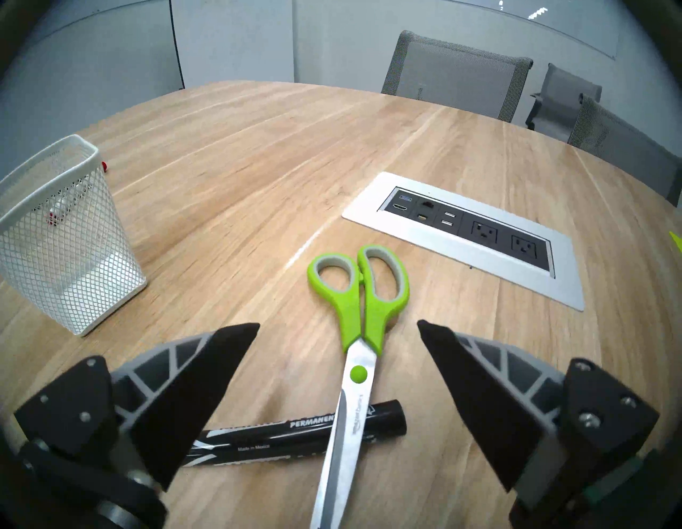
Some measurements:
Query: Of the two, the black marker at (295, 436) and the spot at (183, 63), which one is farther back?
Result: the spot at (183, 63)
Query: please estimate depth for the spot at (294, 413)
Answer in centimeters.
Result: 13.8 cm
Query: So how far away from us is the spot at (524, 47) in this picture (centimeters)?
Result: 146.9 cm
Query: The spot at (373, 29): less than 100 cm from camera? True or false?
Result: false
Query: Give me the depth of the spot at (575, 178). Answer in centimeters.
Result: 39.7 cm
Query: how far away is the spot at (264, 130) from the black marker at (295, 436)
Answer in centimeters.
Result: 46.1 cm
